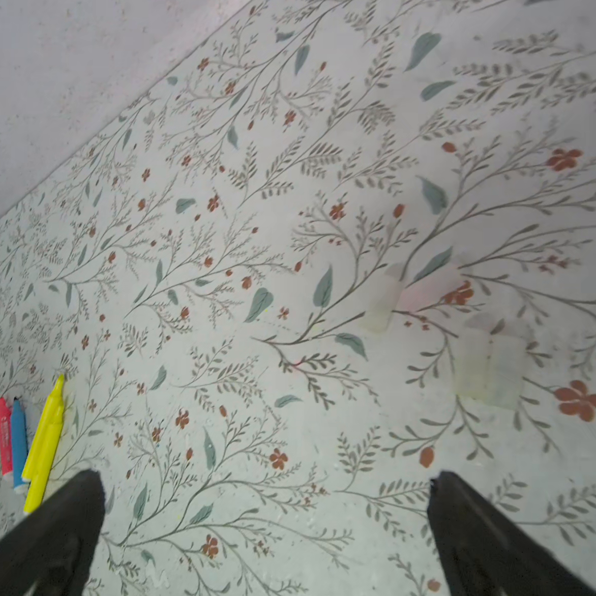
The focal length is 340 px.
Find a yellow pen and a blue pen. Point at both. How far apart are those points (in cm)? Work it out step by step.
Yellow pen: pixel (56, 399), depth ≈ 41.8 cm
Blue pen: pixel (19, 426), depth ≈ 45.3 cm
Offset in the image plane ≈ 8.4 cm
Depth offset = 45.3 - 41.8 = 3.5 cm
Distance = sqrt(offset in the image plane^2 + depth offset^2) = sqrt(8.4^2 + 3.5^2) = 9.1 cm
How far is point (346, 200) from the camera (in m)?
0.27
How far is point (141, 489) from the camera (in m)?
0.32
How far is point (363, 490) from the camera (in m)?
0.21
